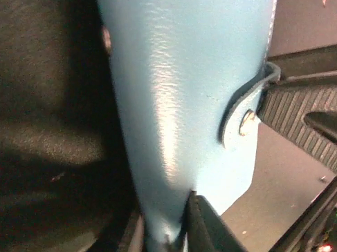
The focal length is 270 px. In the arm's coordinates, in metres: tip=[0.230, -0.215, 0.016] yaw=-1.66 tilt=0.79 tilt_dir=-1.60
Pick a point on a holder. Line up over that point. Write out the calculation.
Holder: pixel (178, 85)
Spot straight below the gripper: (166, 208)
Gap right in the image ≈ -0.003 m
Gap up in the image ≈ 0.047 m
Image right, in the arm's axes = (cos(yaw), sin(yaw)) = (cos(-1.66), sin(-1.66)) = (-0.089, -0.996)
Image up, in the arm's axes = (-sin(yaw), cos(yaw)) = (0.996, -0.089)
Move = gap right × image right + gap up × image up = -0.003 × (-0.089, -0.996) + 0.047 × (0.996, -0.089) = (0.047, -0.001) m
New position = tip + move = (0.230, -0.215) + (0.047, -0.001) = (0.277, -0.216) m
Length of the move = √(0.047² + (-0.001)²) = 0.047 m
Lined up already (within 0.02 m)? 0.047 ≥ 0.02, so no
